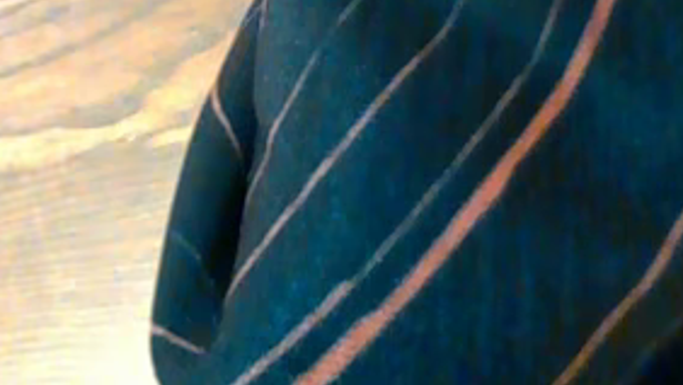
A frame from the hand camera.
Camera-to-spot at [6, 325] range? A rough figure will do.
approx. 410 millimetres

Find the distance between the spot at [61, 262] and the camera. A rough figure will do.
approx. 387 millimetres

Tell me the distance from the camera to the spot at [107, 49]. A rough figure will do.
approx. 353 millimetres

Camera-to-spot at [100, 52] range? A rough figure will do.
approx. 355 millimetres

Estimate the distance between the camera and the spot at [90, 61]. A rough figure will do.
approx. 359 millimetres

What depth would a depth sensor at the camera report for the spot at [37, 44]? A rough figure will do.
approx. 370 millimetres

